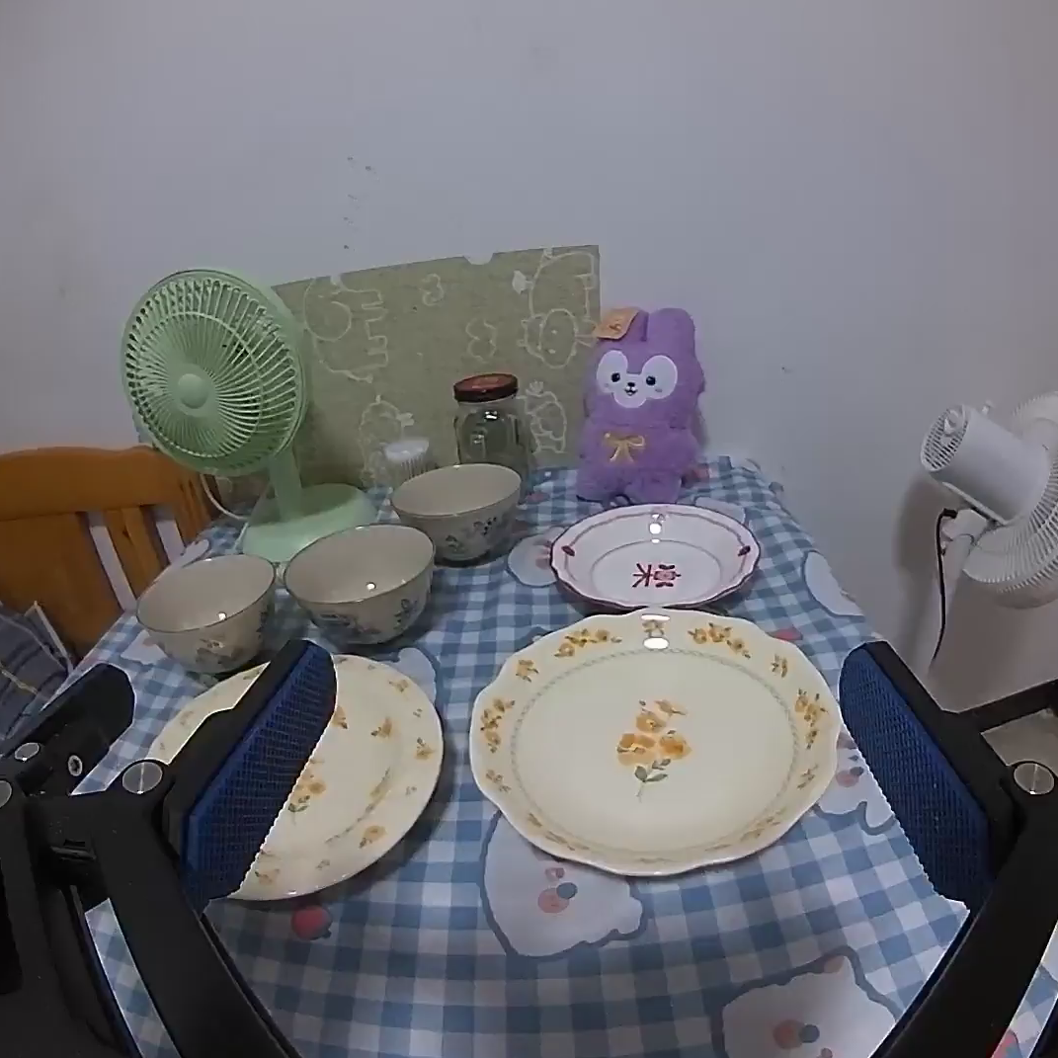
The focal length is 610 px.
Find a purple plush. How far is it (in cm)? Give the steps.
Location: (642, 389)
Edges: (586, 400), (696, 408)
Apparent size = √((696 − 586)² + (408 − 400)²) = 110 px
Actual size ≈ 12.2 cm
Depth = focal length × actual size / apparent size = 610 × 12.2 / 110 = 67.7 cm
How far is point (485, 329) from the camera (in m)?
0.712
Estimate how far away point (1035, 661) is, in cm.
102.2
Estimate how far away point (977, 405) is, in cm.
78.1
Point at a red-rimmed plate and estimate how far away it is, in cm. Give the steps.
Location: (648, 554)
Edges: (551, 562), (759, 550)
Apparent size = √((759 − 551)² + (562 − 550)²) = 208 px
Actual size ≈ 17.7 cm
Depth = focal length × actual size / apparent size = 610 × 17.7 / 208 = 51.9 cm
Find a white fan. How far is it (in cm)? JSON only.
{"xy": [1043, 478], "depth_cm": 59.0}
